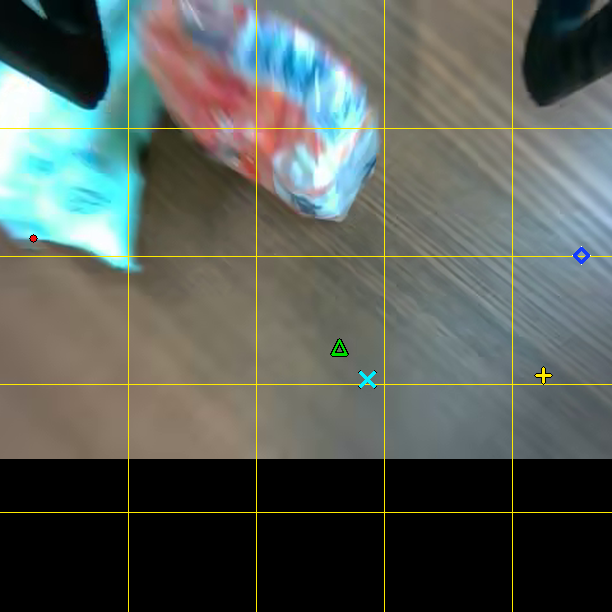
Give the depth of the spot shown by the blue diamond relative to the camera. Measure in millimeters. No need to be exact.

148

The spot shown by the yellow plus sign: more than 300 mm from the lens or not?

No.

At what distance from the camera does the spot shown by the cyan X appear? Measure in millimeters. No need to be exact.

150

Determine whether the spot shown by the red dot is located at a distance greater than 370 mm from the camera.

No.

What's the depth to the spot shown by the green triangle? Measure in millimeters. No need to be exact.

152

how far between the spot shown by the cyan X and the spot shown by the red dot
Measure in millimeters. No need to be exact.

139

